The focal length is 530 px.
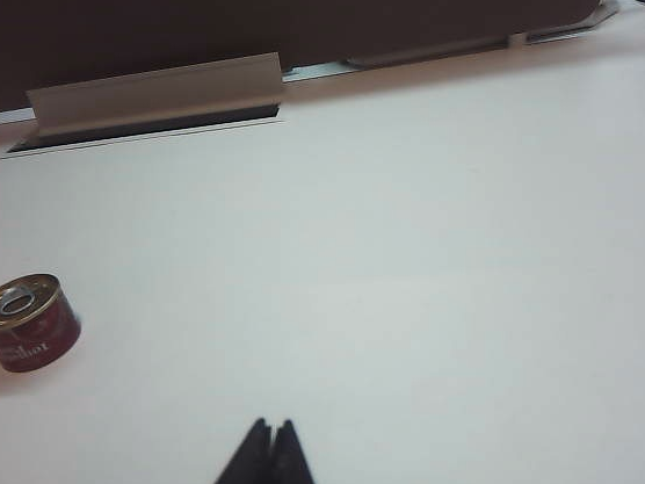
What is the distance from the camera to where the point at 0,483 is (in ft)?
0.883

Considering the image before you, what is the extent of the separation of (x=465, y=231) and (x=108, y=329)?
257 mm

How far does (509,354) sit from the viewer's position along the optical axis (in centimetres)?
28.1

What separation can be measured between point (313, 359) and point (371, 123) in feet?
1.131

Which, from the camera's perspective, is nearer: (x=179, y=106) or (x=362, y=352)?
(x=362, y=352)

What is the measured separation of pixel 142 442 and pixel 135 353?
2.82 inches

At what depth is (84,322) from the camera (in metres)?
0.370

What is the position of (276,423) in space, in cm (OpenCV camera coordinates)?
(-2.3, 9.2, 27.1)

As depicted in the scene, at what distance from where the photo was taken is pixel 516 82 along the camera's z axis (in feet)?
1.986

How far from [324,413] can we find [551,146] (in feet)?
1.076

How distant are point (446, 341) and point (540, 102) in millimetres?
357

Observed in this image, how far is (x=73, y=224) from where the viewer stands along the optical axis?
1.635 feet

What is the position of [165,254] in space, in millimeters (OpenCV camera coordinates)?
(-127, 10, 426)

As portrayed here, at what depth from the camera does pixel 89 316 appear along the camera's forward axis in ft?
1.226

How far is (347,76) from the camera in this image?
29.17 inches

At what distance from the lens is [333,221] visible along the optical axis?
16.71 inches

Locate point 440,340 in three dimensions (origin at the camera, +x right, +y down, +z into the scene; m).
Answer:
(0.066, 0.055, 0.298)

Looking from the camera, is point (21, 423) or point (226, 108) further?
point (226, 108)

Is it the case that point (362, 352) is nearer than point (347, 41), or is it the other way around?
point (362, 352)

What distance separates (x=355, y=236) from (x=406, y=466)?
193mm

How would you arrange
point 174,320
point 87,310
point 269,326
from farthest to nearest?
point 87,310
point 174,320
point 269,326

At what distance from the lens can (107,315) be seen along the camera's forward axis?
37.2 cm

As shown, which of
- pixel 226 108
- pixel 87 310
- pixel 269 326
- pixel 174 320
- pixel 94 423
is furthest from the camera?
pixel 226 108
